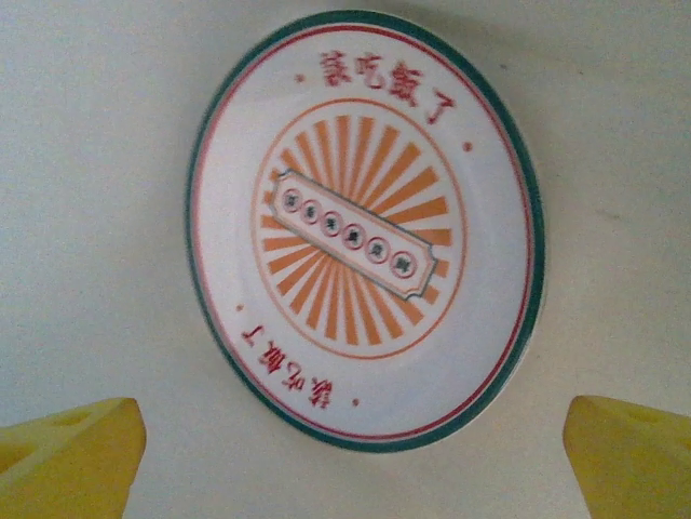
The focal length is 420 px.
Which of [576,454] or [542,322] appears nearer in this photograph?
[576,454]

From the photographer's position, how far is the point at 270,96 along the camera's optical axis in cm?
19.2

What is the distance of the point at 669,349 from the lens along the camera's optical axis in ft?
0.454

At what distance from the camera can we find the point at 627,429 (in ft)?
0.243

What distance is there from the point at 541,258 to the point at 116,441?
138 mm

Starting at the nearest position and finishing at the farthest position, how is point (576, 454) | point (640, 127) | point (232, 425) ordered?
point (576, 454)
point (640, 127)
point (232, 425)

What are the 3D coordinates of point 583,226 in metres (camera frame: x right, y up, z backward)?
(0.083, 0.013, -0.147)

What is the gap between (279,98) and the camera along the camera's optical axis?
19.0 cm

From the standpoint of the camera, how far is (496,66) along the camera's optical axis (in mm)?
156

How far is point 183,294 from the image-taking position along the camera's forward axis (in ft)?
0.977

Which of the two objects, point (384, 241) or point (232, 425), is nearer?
point (384, 241)

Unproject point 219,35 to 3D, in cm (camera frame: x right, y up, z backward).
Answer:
(-6.7, 12.0, -22.0)

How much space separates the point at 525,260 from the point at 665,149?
2.12 inches

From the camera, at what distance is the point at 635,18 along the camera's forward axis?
13.0cm

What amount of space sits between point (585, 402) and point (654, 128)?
0.318ft

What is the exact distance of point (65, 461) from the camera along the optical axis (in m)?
0.070

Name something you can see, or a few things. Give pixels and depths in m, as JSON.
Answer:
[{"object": "bin plate", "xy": [366, 226], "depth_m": 0.180}]
